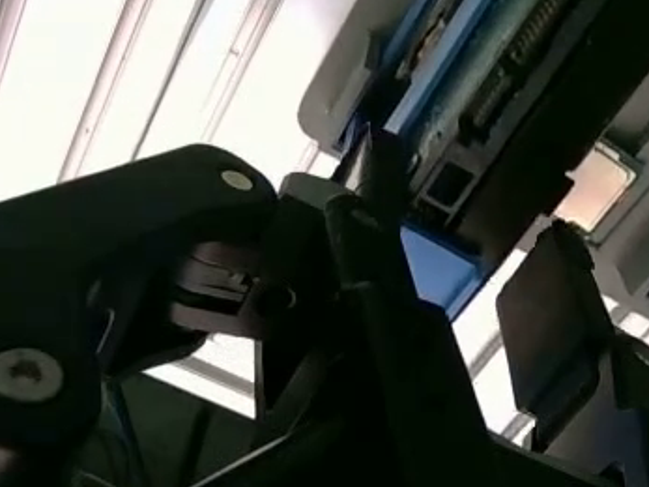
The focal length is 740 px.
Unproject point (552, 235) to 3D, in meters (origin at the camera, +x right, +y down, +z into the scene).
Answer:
(0.047, -0.002, 0.149)

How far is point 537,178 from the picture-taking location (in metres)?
0.131

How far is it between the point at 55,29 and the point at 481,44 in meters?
0.202

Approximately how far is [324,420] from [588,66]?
74 millimetres

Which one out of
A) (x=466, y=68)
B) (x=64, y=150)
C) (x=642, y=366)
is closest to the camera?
(x=642, y=366)

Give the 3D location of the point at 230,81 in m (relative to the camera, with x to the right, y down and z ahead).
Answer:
(-0.035, -0.062, 0.293)

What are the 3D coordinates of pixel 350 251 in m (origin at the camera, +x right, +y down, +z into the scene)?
(0.004, 0.001, 0.108)

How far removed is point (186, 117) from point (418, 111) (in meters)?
0.159

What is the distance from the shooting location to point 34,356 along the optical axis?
0.241 ft

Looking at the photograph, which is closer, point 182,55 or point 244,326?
point 244,326

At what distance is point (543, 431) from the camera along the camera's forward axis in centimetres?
12.2

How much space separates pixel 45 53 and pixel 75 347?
24.7cm

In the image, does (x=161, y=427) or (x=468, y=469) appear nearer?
(x=468, y=469)

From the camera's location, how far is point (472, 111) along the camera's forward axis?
128mm

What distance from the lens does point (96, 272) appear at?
0.286 feet

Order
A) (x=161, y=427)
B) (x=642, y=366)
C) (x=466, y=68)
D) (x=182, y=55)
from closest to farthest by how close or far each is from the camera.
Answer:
(x=642, y=366), (x=466, y=68), (x=182, y=55), (x=161, y=427)

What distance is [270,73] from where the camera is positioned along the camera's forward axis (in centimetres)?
28.9

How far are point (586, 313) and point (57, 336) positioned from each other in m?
0.088

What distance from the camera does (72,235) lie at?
9.1 centimetres

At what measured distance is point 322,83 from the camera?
283 mm

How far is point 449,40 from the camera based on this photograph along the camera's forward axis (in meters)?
0.161

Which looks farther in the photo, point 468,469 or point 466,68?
point 466,68

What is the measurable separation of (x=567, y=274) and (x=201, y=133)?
0.200 meters
